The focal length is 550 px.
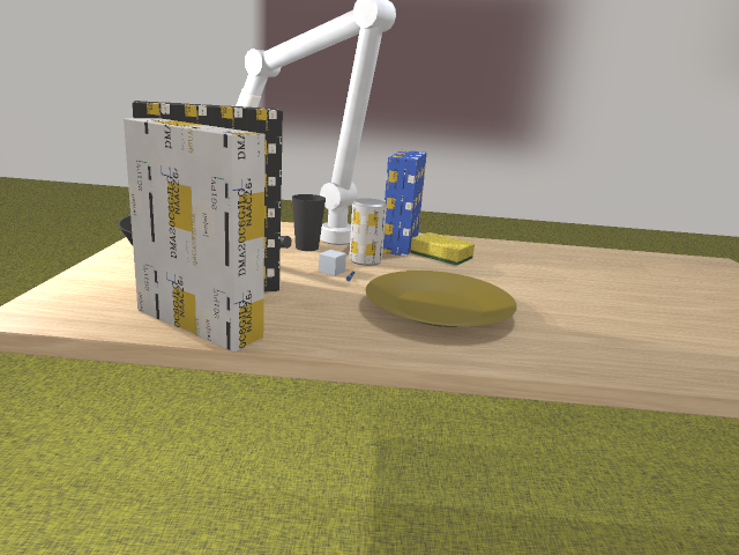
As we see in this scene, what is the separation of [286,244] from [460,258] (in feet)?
1.208

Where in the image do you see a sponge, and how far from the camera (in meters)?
[442, 248], 1.134 meters

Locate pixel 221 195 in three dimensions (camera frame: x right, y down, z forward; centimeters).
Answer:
(-17.5, -9.6, 65.0)

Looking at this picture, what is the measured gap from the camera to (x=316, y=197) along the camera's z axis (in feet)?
3.801

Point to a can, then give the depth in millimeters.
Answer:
(367,231), 1055 millimeters

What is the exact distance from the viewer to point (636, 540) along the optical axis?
1580mm

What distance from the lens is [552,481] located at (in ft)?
5.895

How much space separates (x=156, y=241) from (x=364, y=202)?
1.398ft

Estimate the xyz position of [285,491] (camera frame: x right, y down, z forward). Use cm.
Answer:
(-25.3, 64.8, 166.4)

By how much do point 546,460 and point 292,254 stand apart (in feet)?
4.228

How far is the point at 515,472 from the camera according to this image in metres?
1.827

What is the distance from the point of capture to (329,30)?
110.1 cm

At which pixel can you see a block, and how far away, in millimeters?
[331, 263], 1004 millimeters

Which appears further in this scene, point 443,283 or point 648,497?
point 648,497

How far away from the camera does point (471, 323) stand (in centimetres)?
83.1

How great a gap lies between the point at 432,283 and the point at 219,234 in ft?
1.419

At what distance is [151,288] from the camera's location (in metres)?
0.773

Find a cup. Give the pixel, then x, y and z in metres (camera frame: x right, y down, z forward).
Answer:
(307, 220), at (-0.125, -0.116, 1.115)

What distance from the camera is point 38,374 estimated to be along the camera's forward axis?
7.178ft

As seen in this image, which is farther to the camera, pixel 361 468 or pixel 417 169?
pixel 361 468

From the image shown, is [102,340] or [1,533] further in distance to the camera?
[1,533]
